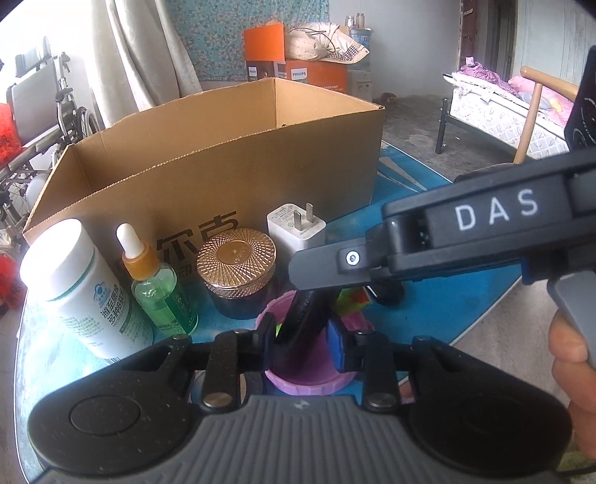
Work out how far the cardboard box at <224, 168> is from the camera's viewpoint. (Unit: centimeters) Leave out the unit. Answer: 18.1
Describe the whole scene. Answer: A black gripper reaches over a blue table holding a white bottle, a green dropper bottle, a jar with a patterned gold-coloured lid, a white plug charger and a pink container, with a large open cardboard box behind them. A hand is visible at the right edge near a grey device part marked DAS. In the background there are a wheelchair, a curtain, an orange box and a bed.
Give me the depth of the point at <298, 387>. (Unit: centimeters) Leave out the unit. Answer: 14.1
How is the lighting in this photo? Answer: The scene is lit by daylight, with the upper left area looking very bright and washed out.
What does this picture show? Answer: It shows a black gripper over a blue table with small bottles, a jar, a charger and an open cardboard box in a room.
